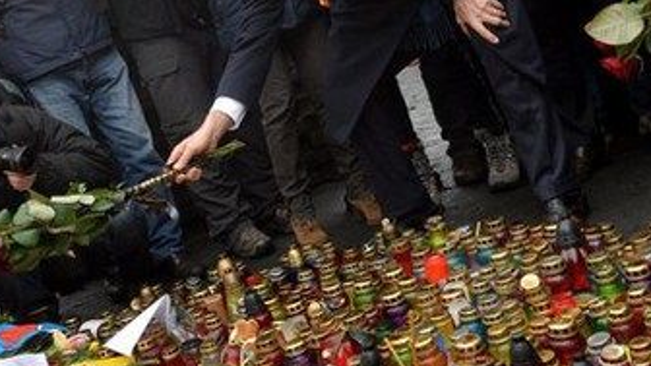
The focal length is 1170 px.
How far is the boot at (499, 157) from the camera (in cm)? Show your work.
Opposite edges: (486, 130), (500, 191)
Physical span: about 29.0 cm
Apparent span = sqrt((500 - 486)^2 + (191 - 130)^2) = 63 px
Depth = focal length * physical span / apparent span = 1170 * 29.0 / 63 = 538.6 cm
